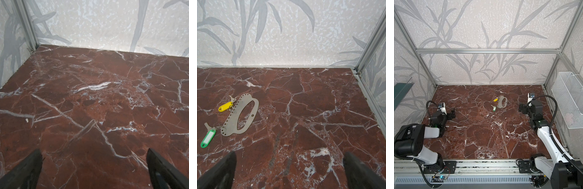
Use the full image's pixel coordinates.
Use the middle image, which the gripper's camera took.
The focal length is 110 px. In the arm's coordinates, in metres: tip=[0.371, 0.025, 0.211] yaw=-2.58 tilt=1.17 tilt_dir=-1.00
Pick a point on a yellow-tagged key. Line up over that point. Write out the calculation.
Yellow-tagged key: pixel (225, 106)
Spot straight below the gripper: (290, 178)
Error right in the picture ≈ -0.217 m
Error up in the picture ≈ 0.187 m
Picture right, in the arm's axes = (cos(yaw), sin(yaw)) = (cos(-2.58), sin(-2.58)) = (-0.846, -0.533)
Picture up, in the arm's axes = (-sin(yaw), cos(yaw)) = (0.533, -0.846)
Move = error right × picture right + error up × picture up = -0.217 × (-0.846, -0.533) + 0.187 × (0.533, -0.846) = (0.283, -0.043) m
Target = tip + move = (0.371, 0.025) + (0.283, -0.043) = (0.654, -0.018) m
Distance to move = √(0.283² + (-0.043)²) = 0.286 m
Lined up before the move (within 0.02 m)? 0.286 ≥ 0.02, so no
